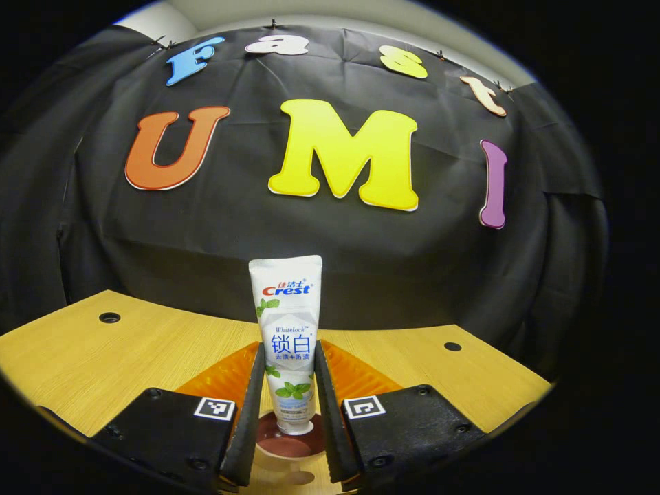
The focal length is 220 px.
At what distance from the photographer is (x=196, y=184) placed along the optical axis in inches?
15.99

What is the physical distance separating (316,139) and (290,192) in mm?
157

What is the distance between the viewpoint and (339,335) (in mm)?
459

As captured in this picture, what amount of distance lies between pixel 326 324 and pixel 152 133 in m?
0.737

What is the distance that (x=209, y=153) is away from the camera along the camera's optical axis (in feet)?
1.340

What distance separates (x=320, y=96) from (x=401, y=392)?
622mm

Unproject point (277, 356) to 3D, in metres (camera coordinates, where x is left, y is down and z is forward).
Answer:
(0.028, 0.072, 0.110)

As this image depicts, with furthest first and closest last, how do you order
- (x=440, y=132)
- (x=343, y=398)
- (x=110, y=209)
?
(x=440, y=132)
(x=110, y=209)
(x=343, y=398)

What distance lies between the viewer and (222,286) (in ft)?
1.420

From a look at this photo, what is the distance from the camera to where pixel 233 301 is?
0.442m

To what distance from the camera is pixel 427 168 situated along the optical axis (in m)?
0.486

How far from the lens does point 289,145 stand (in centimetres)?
43.6

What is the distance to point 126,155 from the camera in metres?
0.347

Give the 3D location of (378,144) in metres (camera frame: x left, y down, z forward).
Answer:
(-0.127, -0.279, 0.467)

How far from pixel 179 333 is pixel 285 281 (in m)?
0.372

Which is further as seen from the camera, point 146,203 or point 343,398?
point 146,203

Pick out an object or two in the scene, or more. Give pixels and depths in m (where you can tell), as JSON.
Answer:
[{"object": "cup", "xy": [288, 445]}, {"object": "toothpaste", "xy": [287, 330], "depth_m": 0.111}]
